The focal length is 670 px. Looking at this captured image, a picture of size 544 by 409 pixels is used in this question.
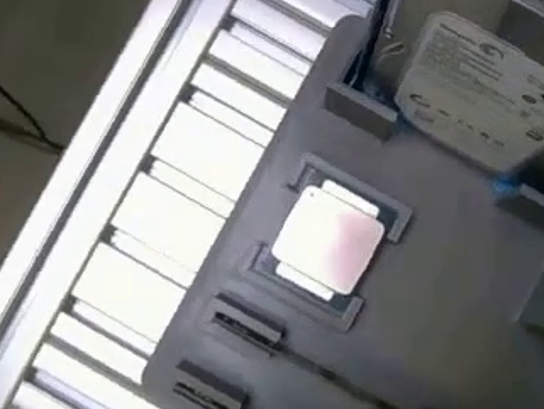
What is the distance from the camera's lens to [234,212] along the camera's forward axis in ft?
1.06

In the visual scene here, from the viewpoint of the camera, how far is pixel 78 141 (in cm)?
33.6

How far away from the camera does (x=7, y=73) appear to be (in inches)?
47.21

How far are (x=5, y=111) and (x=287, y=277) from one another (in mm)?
1025

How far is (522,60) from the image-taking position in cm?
20.3

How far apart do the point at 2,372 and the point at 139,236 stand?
0.314 ft

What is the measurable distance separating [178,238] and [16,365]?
0.336 feet

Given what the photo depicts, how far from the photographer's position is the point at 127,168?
1.098ft

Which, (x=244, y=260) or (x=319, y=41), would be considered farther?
(x=319, y=41)

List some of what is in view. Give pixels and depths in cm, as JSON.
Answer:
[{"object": "square silver processor chip", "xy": [333, 238], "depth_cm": 30.4}, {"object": "hard drive", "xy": [507, 70], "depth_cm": 21.5}]

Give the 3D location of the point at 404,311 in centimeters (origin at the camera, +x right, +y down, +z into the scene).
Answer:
(6.3, 5.1, 31.1)

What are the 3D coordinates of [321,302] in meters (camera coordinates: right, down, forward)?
(0.023, 0.046, 0.305)

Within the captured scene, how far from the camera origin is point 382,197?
0.31 meters

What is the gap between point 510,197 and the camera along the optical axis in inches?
11.60

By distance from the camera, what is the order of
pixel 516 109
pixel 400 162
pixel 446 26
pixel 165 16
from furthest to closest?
1. pixel 165 16
2. pixel 400 162
3. pixel 516 109
4. pixel 446 26

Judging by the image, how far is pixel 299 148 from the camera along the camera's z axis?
323 millimetres

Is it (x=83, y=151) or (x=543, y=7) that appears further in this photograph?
(x=83, y=151)

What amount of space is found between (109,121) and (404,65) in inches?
6.04
